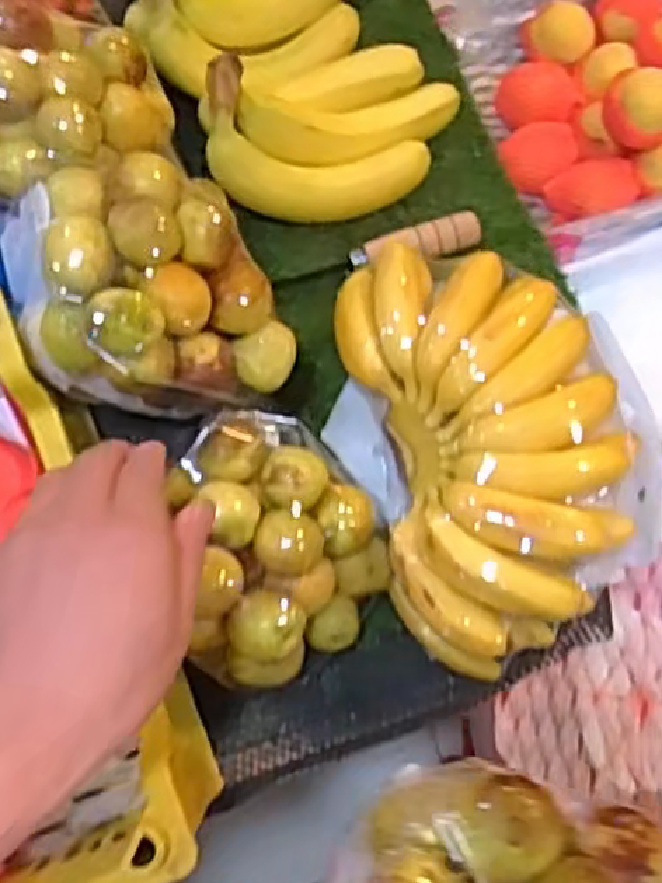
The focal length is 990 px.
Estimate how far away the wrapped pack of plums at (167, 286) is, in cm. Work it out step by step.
Opposite edges: (9, 288), (272, 288)
Physical span: about 14.3 cm
Span in the image = 272 - 9 = 263 px
Depth = focal length * physical span / span in the image = 990 * 14.3 / 263 = 53.8 cm
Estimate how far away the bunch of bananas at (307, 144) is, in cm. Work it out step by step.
Opposite edges: (205, 76), (458, 110)
Physical span: about 17.7 cm
Span in the image = sqrt((458 - 205)^2 + (110 - 76)^2) = 255 px
Depth = focal length * physical span / span in the image = 990 * 17.7 / 255 = 68.7 cm
